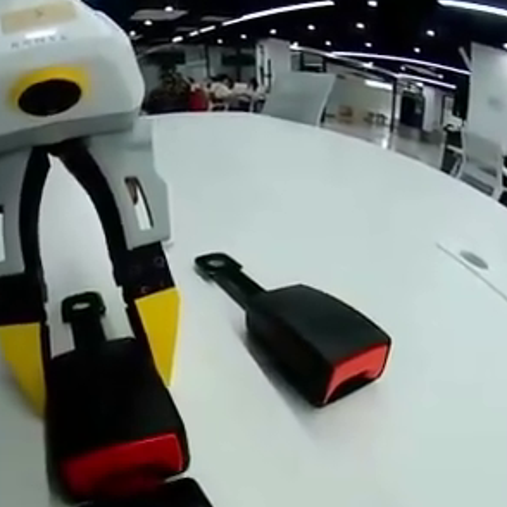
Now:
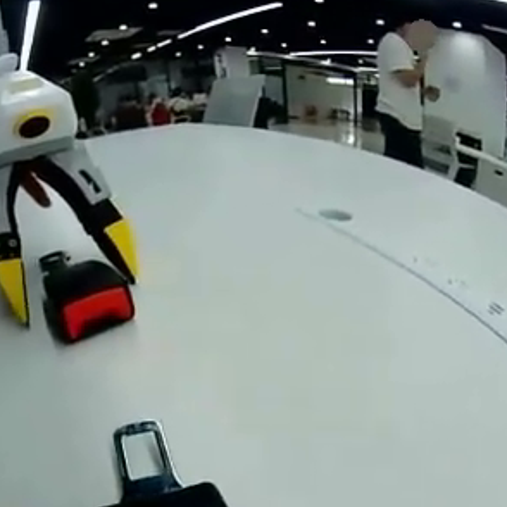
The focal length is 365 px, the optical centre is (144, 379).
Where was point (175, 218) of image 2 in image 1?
[322, 228]
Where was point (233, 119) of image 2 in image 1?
[294, 115]
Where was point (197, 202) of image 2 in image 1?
[332, 212]
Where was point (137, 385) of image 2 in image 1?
[413, 470]
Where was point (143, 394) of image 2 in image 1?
[424, 482]
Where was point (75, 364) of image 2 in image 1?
[334, 435]
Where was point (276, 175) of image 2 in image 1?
[384, 190]
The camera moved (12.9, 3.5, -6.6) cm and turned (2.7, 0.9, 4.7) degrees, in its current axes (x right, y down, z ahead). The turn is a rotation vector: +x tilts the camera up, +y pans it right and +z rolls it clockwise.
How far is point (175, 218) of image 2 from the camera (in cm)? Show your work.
Same point in image 1: (322, 228)
Lens distortion: too large to triangulate
Estimated depth ≈ 39.7 cm
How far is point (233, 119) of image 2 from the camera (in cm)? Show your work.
Same point in image 1: (294, 115)
Lens distortion: too large to triangulate
Estimated depth ≈ 119.8 cm
